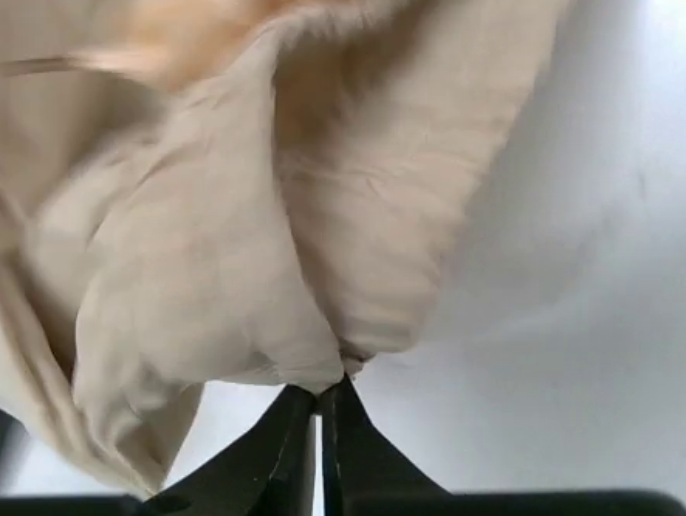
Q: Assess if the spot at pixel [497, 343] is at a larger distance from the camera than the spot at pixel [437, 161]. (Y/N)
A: Y
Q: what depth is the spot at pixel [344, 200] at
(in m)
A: 0.148
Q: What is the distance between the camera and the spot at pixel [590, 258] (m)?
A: 0.185
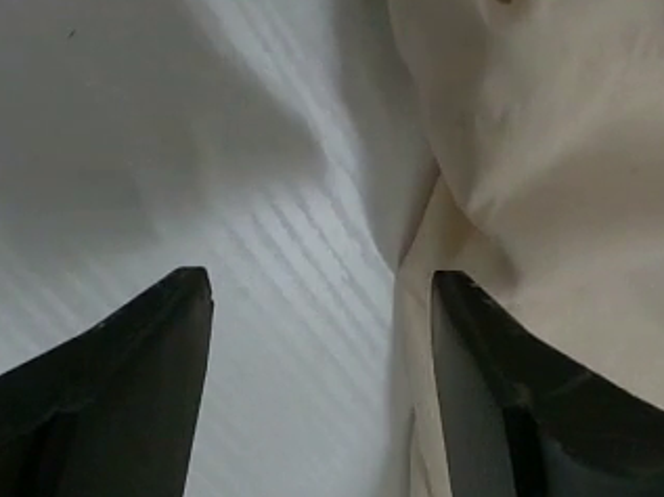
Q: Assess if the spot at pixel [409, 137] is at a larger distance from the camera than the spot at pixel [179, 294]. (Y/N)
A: Y
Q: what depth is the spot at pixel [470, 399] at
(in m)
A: 0.108
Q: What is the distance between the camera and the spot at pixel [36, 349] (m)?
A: 0.164
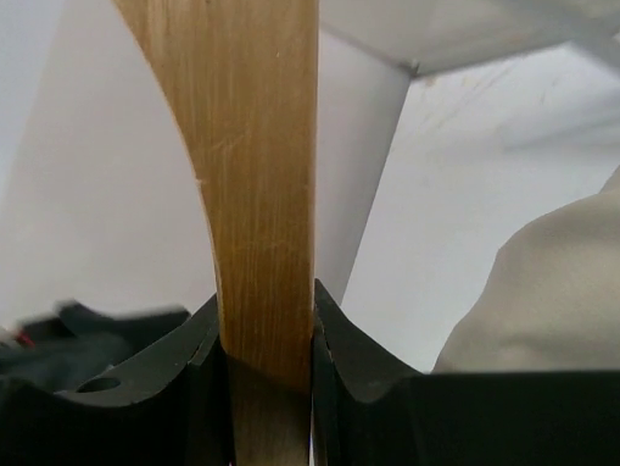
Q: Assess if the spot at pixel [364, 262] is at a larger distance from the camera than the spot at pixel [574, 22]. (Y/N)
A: Y
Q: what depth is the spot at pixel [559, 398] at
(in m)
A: 0.033
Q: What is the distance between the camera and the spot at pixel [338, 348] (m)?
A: 0.091
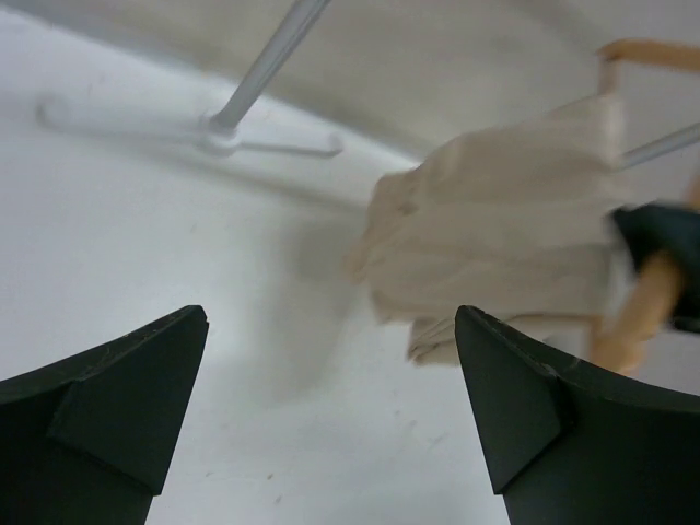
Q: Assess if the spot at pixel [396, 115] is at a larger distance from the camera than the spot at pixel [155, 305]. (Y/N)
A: Y
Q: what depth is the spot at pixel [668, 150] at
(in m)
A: 0.547
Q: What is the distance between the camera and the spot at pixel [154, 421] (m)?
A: 0.109
